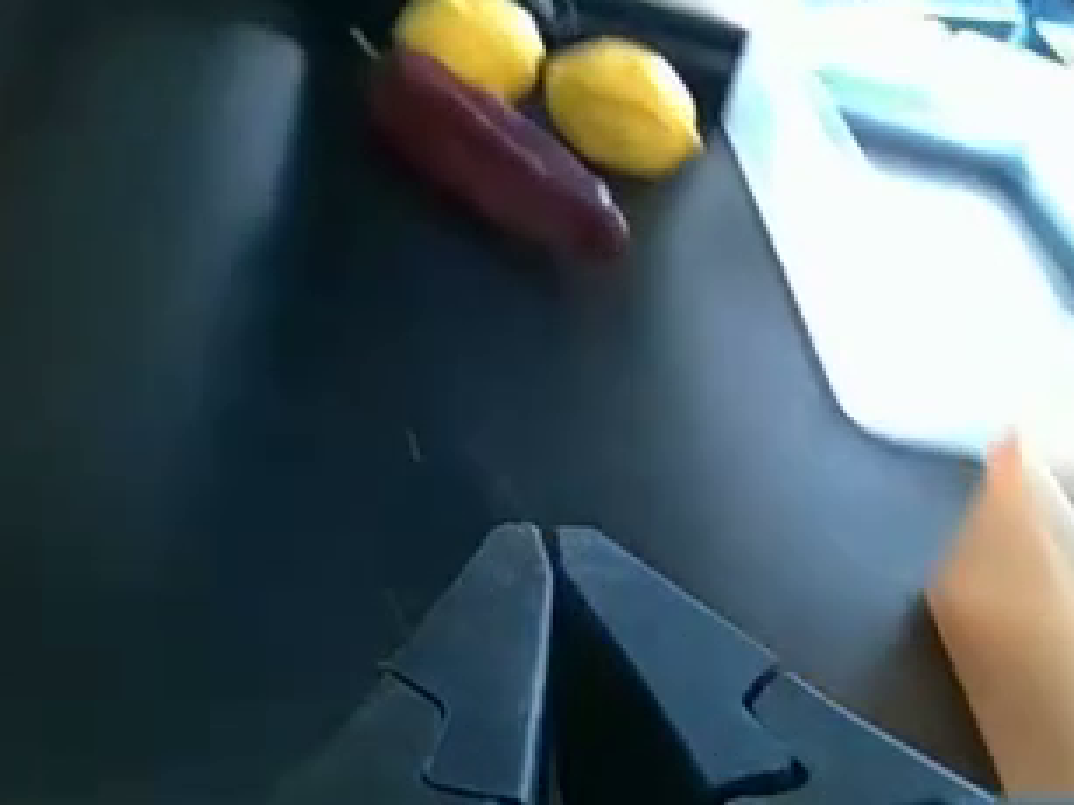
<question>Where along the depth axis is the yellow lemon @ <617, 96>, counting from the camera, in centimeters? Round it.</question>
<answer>49 cm.</answer>
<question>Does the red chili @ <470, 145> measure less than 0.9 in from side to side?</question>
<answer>No.</answer>
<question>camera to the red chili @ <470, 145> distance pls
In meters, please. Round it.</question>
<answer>0.44 m.</answer>
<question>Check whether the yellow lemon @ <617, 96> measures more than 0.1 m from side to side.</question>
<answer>No.</answer>
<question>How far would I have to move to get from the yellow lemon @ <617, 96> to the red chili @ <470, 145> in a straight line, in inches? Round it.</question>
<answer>3 in.</answer>
